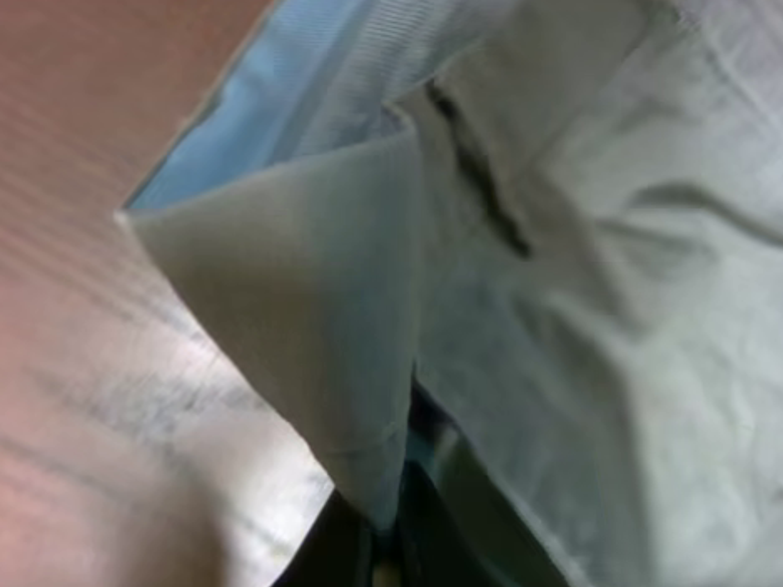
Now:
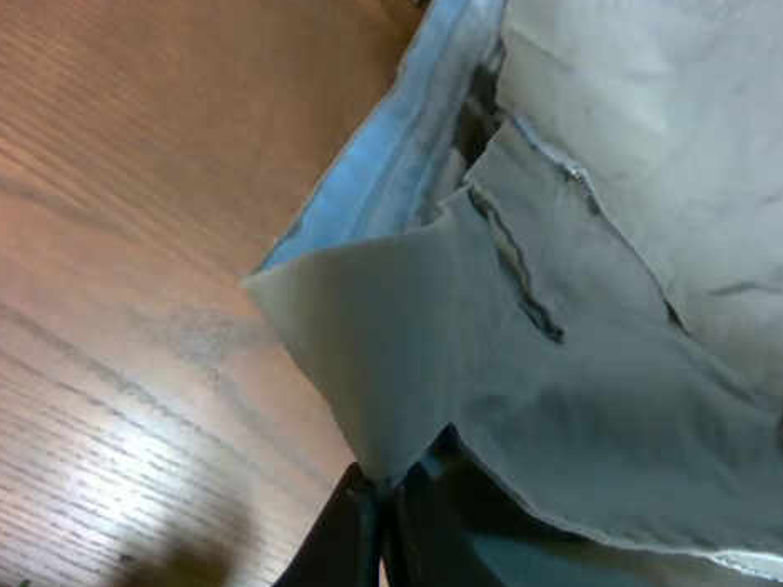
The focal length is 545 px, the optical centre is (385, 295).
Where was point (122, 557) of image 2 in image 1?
out of view
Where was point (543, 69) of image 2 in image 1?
out of view
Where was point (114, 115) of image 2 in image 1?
out of view
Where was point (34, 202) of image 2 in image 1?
out of view
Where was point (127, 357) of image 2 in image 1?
[47, 432]
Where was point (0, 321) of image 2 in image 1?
out of view
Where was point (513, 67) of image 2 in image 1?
out of view
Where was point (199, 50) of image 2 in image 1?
out of view
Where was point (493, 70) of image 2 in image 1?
out of view
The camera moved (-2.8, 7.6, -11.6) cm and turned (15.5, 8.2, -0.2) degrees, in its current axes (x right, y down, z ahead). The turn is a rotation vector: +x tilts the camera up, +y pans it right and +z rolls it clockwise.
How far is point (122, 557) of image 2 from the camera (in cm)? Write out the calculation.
In image 1: out of view, so can't triangulate
Depth ≈ 29.0 cm
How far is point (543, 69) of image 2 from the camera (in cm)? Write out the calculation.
In image 1: out of view, so can't triangulate
Depth ≈ 32.9 cm
